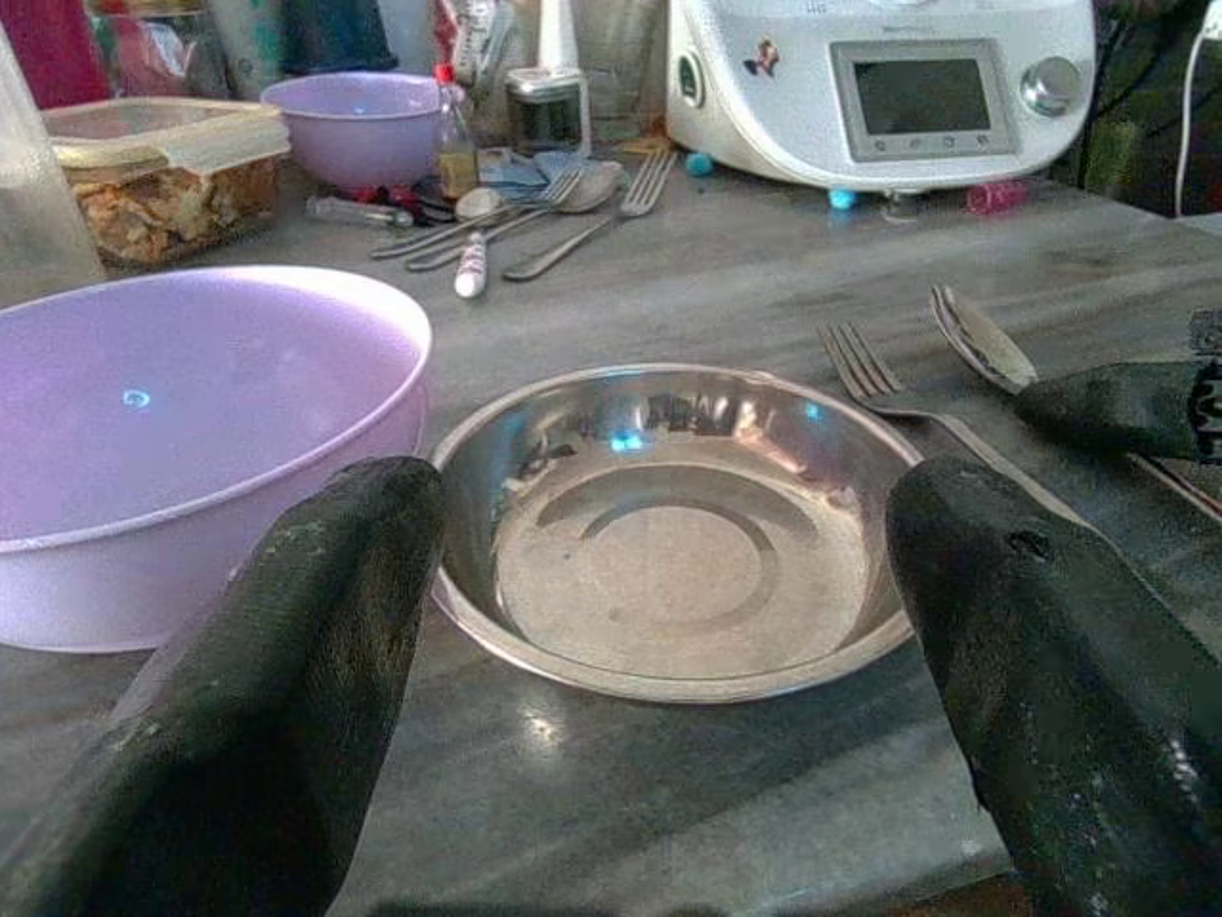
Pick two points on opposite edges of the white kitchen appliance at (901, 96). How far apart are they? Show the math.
Actual span: about 28.9 cm
Edges: (669, 96), (1089, 96)
Span in the image = 1089 - 669 = 420 px
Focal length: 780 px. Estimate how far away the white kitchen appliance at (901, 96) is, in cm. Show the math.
Distance from the camera = focal length * actual span / span in the image = 780 * 28.9 / 420 = 53.7 cm
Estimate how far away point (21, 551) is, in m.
0.14
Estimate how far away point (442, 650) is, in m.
0.20
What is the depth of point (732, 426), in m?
0.25
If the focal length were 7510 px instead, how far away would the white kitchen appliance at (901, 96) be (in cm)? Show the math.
Distance from the camera = focal length * actual span / span in the image = 7510 * 28.9 / 420 = 516.8 cm
